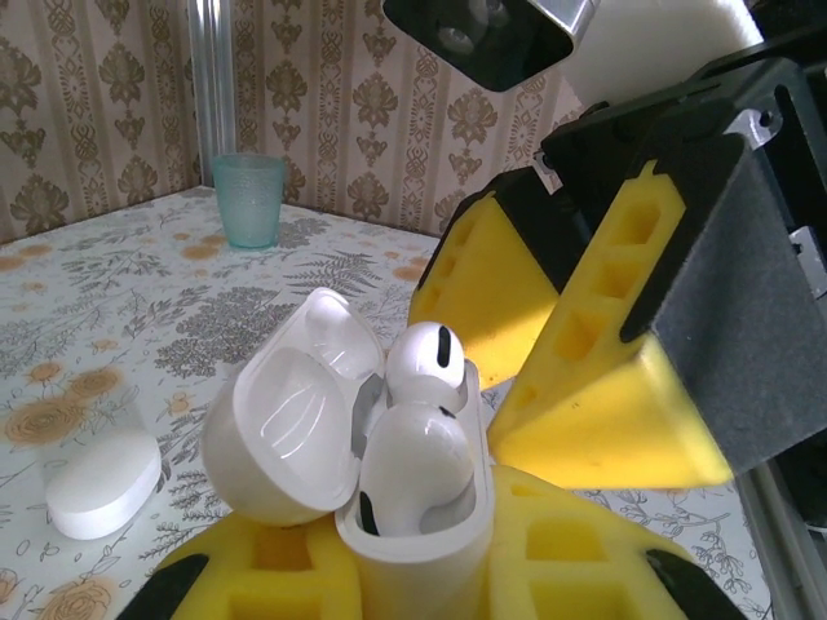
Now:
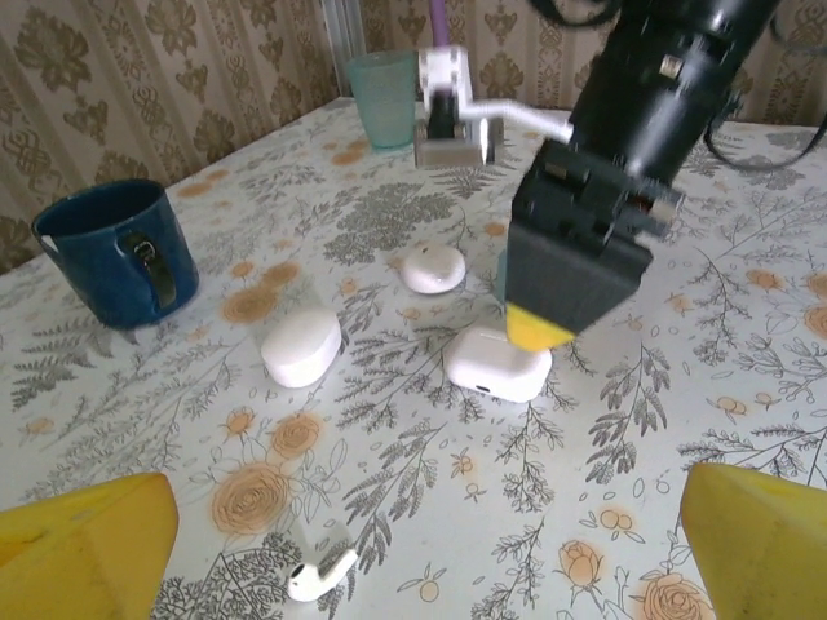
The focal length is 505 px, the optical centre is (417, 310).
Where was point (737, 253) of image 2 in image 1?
hidden
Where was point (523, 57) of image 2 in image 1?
[390, 181]
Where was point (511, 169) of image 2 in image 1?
[370, 287]
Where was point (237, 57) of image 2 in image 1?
[85, 127]
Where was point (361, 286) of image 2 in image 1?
[195, 404]
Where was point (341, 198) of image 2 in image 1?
[186, 296]
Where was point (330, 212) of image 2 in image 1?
[170, 311]
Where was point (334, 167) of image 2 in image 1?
[183, 260]
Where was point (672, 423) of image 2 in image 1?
hidden
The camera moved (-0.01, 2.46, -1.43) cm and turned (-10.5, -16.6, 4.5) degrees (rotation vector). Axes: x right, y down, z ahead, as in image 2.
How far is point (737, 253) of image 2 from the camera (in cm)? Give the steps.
Match in image 1: hidden, so can't triangulate
Estimated depth: about 37.5 cm
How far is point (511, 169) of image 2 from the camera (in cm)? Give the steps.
Match in image 1: (370, 287)
Lens distortion: small
Without the rotation = (370, 287) rotated by (10.5, 16.6, -4.5) degrees = (513, 189)
Disparity in y = 189 - 169 = 20 px
Pixels from centre = 189 - 310 = -121 px
Depth = (focal length * move down - pixels from centre * move ahead) / disparity = (505 * 2.46 - (-121) * (-1.43)) / 20 = (1242.3 - 173.03) / 20 = 1069.27 / 20 = 53.5 cm
